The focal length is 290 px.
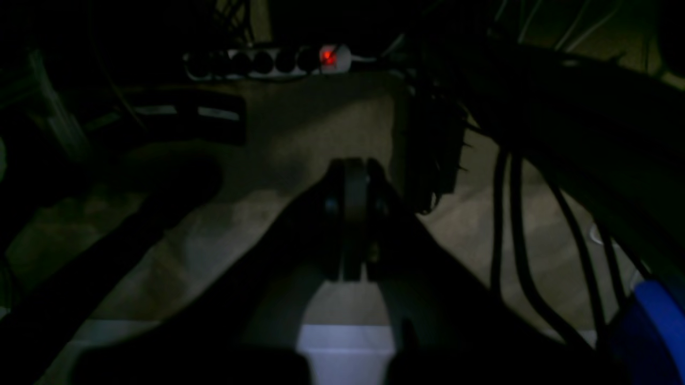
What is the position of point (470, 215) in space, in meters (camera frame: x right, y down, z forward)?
(0.316, 0.051, 0.752)

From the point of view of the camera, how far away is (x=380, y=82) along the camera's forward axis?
1.899 feet

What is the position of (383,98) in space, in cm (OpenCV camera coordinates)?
(7.1, -19.9, 59.2)

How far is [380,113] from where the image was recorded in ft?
1.989

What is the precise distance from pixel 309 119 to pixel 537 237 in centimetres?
67.5

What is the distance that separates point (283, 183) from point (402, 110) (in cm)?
32.1

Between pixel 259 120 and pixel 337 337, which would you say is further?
pixel 337 337

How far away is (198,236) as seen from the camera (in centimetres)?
80.3

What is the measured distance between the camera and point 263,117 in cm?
62.9

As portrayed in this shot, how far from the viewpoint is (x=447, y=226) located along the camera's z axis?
77.3cm

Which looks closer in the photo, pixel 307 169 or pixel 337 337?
pixel 307 169

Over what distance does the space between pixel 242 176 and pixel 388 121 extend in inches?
14.50

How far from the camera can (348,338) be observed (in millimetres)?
874

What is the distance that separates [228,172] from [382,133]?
0.377m

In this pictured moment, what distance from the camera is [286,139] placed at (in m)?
0.649

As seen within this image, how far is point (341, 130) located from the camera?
63.0cm
